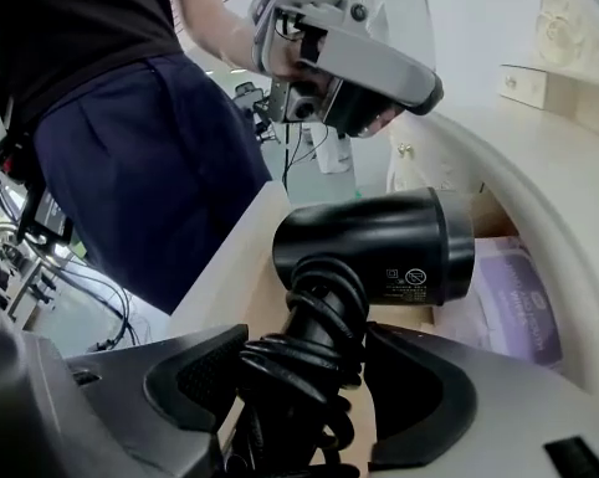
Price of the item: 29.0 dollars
Is the spot at (257, 369) at less than 10 centimetres from the camera? Return a boolean.
=> true
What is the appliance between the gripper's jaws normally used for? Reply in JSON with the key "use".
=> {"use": "drying hair"}
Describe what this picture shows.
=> A gripper holds a black hair dryer with its cord wound around the handle over an open drawer of a cream-coloured piece of furniture, while a person in dark blue bottoms stands nearby holding a similar device.
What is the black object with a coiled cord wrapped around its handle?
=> A hair dryer
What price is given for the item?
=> The price given is 29.0 dollars.
Which sits in front relative to the camera, the open drawer at (221, 273) or the spot at (461, 226)?
=> spot at (461, 226)
